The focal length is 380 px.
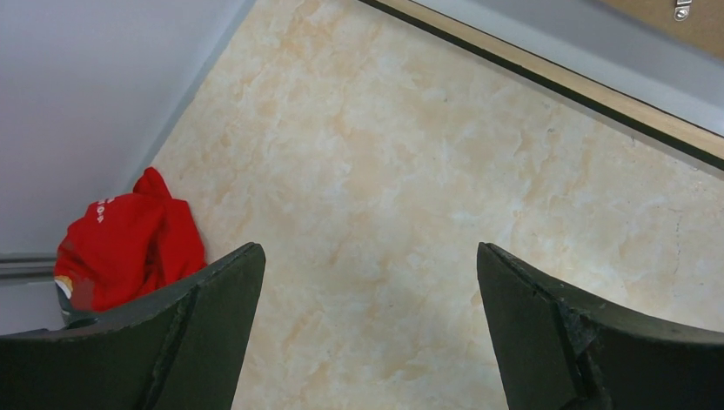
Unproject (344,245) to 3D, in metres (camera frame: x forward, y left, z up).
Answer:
(0.422, 0.020, -0.045)

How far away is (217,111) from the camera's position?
1.671 feet

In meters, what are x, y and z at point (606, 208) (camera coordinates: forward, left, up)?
(0.334, -0.222, -0.003)

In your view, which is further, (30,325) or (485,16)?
(30,325)

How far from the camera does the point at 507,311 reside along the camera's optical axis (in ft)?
0.383

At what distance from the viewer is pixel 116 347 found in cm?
6.5

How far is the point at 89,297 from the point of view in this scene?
463 mm

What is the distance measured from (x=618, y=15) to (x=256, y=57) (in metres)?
0.410

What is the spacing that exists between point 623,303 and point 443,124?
0.235 metres

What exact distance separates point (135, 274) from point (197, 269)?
0.073 m

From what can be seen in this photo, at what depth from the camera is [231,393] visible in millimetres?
118

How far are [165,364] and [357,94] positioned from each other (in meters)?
0.393

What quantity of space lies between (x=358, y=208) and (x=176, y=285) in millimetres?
321

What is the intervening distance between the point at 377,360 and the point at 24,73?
481 millimetres

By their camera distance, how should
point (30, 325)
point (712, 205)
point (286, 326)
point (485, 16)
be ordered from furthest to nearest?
point (30, 325) > point (286, 326) > point (485, 16) > point (712, 205)

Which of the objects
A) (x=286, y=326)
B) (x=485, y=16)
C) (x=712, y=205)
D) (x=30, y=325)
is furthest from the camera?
(x=30, y=325)

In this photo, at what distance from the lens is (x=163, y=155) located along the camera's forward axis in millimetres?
536

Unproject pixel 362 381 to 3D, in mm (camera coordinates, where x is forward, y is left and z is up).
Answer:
(397, -1, -187)

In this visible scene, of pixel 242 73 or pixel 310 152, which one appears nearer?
pixel 310 152

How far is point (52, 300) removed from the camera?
0.523 metres

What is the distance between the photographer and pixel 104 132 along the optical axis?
1.647 ft

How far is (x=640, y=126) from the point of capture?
330mm
